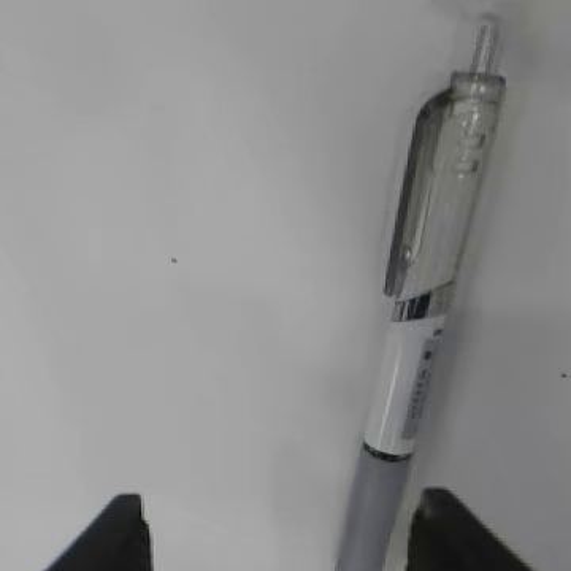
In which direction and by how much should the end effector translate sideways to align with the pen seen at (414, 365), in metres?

right 0.032m

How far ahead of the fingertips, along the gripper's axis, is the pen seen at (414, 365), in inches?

2.1in

